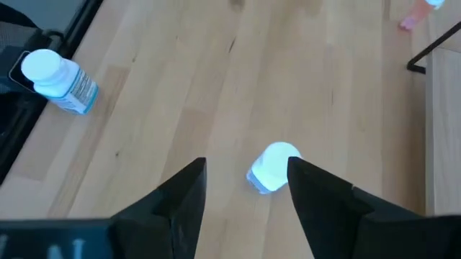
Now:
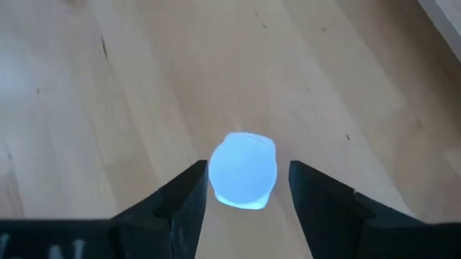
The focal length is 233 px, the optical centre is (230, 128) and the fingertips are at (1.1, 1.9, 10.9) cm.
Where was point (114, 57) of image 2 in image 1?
[234, 52]
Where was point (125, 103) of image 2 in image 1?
[221, 84]
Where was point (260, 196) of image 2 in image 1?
[278, 183]
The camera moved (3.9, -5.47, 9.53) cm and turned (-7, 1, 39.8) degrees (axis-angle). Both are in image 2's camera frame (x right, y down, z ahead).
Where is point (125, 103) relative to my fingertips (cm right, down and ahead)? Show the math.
Match in image 1: (221, 84)
Lens distortion: small
With the camera's turn undone = (221, 84) rotated by (7, -1, -39.8) degrees = (180, 74)
Shift in x = 180 - 125 = 55 px
Pixels from centre = 180 - 230 = -50 px
Depth = (focal length * move right - pixels from centre * move ahead) / shift = (233 * 3.9 - (-50) * 9.53) / 55 = (908.7 - (-476.5)) / 55 = 1385.2 / 55 = 25.2 cm
Right of the camera = (x - centre x) * depth / focal length = (125 - 230) * 25.2 / 233 = -11.4 cm
Down from the camera = (y - centre y) * depth / focal length = (103 - 128) * 25.2 / 233 = -2.7 cm
From the fingertips = (right, down, depth) - fingertips = (-11.4, -2.7, 25.2) - (1.1, 1.9, 10.9) = (-12.5, -4.6, 14.3) cm
Between the fingers? no
